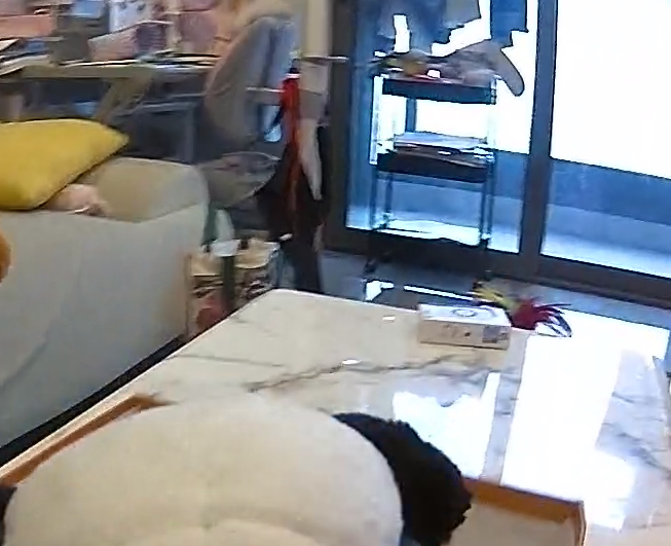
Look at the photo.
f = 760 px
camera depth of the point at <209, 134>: 2.13 m
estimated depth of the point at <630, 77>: 2.79 m
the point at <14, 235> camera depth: 1.35 m
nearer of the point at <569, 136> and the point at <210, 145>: the point at <210, 145>
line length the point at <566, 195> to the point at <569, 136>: 0.24 m
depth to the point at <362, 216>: 3.07 m
